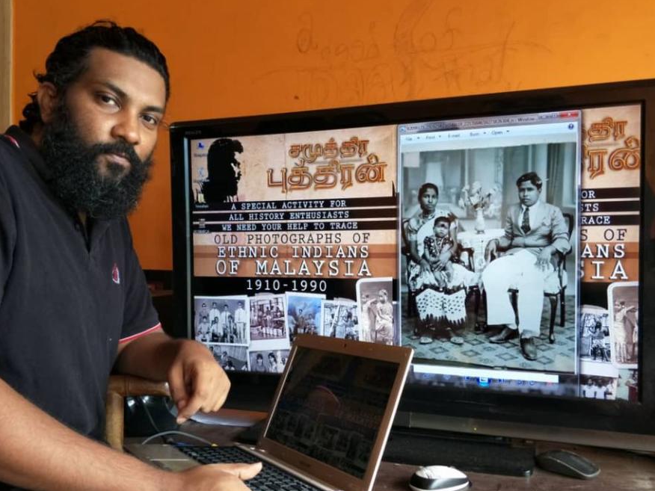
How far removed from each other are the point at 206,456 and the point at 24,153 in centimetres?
60

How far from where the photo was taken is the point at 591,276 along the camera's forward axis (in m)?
1.07

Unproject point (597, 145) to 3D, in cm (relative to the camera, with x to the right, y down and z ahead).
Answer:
(47, -17, 106)

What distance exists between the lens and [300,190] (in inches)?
50.1

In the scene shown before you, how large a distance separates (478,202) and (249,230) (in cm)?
48

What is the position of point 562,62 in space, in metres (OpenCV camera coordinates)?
(0.53, -0.41, 1.39)

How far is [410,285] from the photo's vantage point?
46.5 inches

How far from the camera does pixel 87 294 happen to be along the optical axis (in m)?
1.07

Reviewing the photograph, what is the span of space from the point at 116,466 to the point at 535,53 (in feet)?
4.01

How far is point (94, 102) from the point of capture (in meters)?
1.11

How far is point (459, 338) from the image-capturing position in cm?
114

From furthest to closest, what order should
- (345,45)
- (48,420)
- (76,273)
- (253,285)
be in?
(345,45) > (253,285) > (76,273) > (48,420)

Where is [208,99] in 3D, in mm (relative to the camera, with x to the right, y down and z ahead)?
(-337, -417, 1748)

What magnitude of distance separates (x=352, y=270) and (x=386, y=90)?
0.55m

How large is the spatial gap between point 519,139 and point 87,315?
0.83 meters

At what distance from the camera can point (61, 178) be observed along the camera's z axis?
1.05 meters

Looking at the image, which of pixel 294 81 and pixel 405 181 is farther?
pixel 294 81

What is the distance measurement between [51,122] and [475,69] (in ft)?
3.09

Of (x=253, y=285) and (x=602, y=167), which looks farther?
(x=253, y=285)

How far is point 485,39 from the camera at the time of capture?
1.45m

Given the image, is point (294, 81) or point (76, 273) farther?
point (294, 81)

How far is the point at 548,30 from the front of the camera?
140cm

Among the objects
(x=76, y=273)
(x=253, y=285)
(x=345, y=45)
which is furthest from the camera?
(x=345, y=45)
